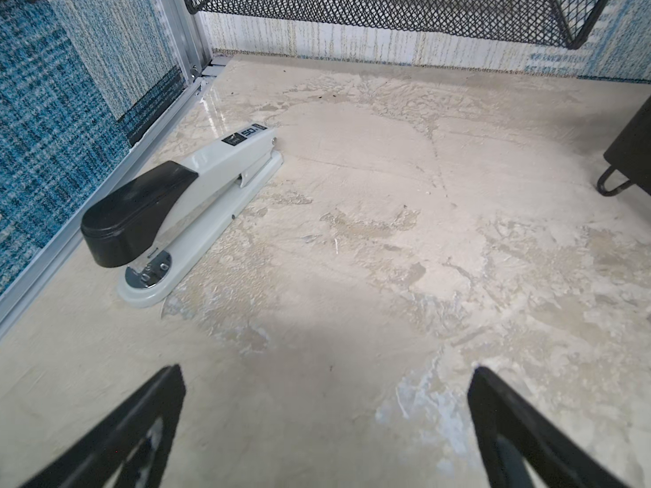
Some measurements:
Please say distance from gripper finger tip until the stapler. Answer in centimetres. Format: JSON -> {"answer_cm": 13.0}
